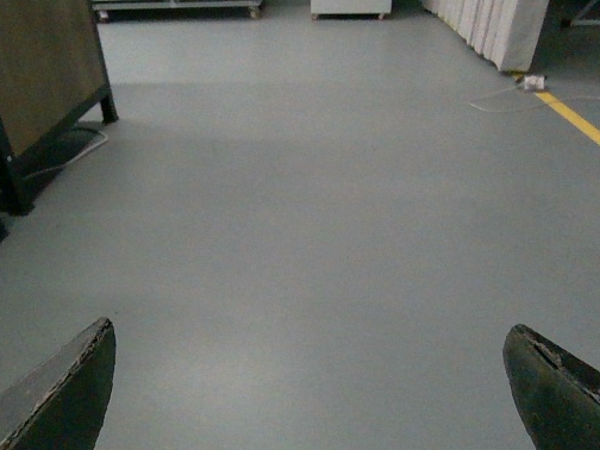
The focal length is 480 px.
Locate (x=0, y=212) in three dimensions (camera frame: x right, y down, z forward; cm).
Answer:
(-77.9, -3.3, 118.0)

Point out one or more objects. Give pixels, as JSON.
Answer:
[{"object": "wooden cabinet", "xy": [22, 48]}]

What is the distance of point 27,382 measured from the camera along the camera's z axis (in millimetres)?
72

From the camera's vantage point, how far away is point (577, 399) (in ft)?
0.263

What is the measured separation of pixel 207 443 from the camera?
66.6 centimetres

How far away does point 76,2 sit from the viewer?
1.470 m

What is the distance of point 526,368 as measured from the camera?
0.093m

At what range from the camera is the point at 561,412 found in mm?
84

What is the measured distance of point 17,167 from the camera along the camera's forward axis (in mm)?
1161

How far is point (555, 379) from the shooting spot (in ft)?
0.280

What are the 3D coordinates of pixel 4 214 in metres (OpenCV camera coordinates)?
(-0.764, -0.026, 1.172)
